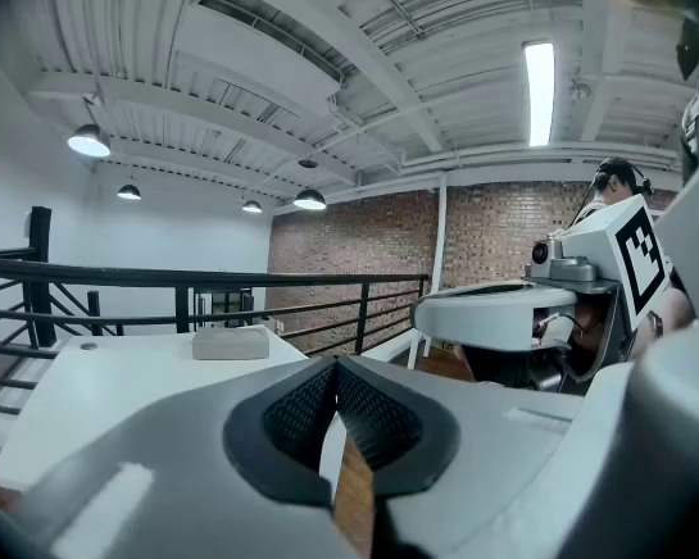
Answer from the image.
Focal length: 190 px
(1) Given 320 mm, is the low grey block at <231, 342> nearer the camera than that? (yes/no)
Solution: no
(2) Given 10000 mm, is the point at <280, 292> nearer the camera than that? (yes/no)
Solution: yes
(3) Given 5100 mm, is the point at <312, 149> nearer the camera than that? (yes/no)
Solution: yes
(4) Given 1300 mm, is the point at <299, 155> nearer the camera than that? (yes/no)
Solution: no
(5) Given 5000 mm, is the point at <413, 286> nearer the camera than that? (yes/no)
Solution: yes
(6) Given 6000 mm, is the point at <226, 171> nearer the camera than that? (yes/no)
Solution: yes
